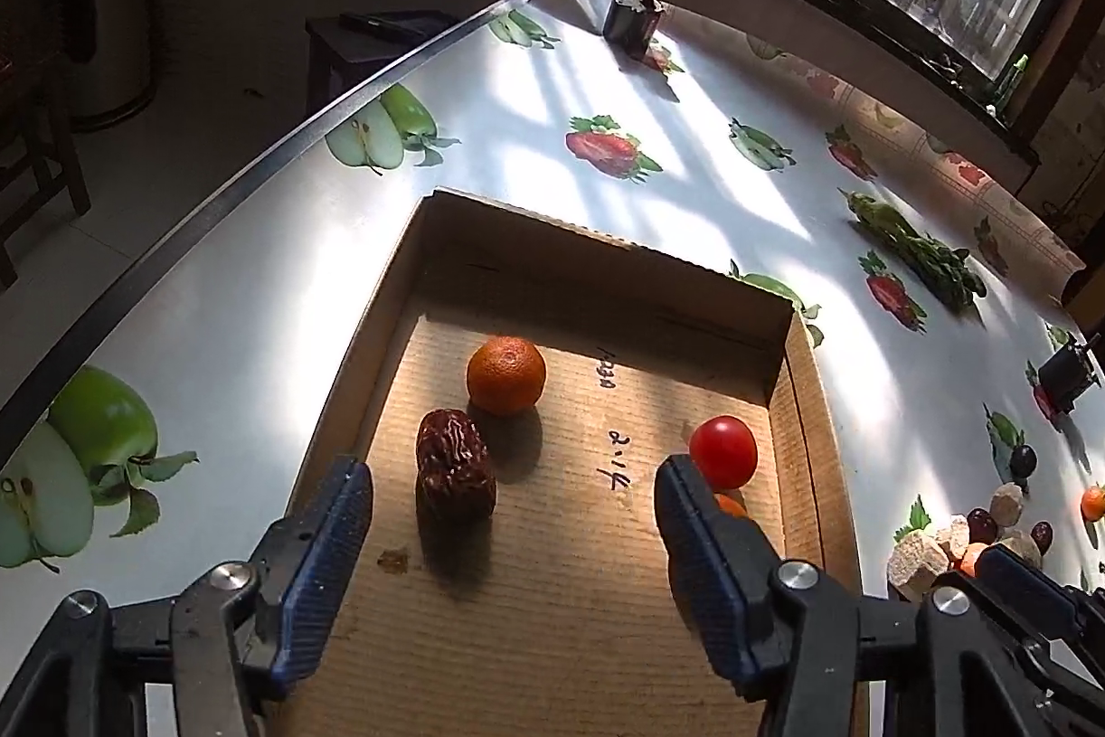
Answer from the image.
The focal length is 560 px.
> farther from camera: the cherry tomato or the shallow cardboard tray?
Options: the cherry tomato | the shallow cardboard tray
the cherry tomato
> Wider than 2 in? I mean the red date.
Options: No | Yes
No
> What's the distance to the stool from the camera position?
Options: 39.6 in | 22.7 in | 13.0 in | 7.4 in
39.6 in
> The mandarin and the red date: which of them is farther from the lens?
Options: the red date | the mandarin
the mandarin
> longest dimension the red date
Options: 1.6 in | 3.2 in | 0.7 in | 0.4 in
1.6 in
